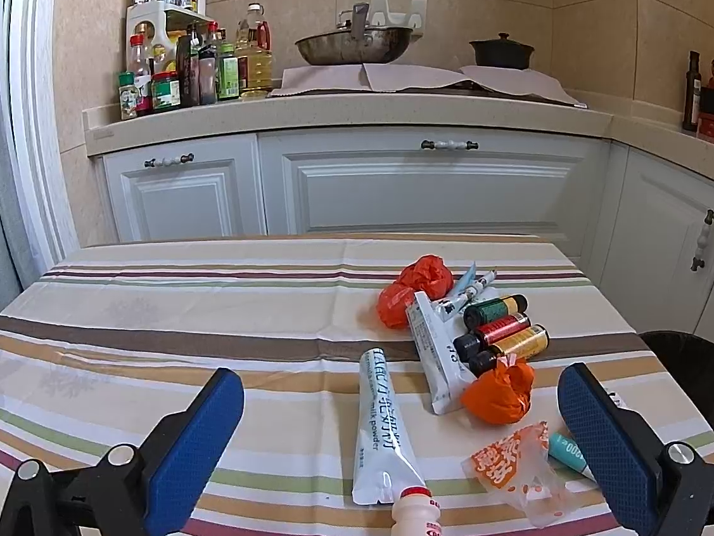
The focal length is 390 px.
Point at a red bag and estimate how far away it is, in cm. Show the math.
Location: (430, 276)
Endpoints: (380, 317), (445, 265)
Apparent span = √((445 − 380)² + (317 − 265)²) = 83 px
True span ≈ 7.9 cm
Depth = focal length × true span ÷ apparent span = 390 × 7.9 ÷ 83 = 37.1 cm
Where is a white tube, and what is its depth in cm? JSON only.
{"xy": [384, 457], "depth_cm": 20.4}
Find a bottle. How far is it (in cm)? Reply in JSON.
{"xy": [416, 535], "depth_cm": 15.2}
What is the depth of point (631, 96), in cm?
82.8
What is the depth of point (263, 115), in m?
0.686
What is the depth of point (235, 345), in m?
0.312
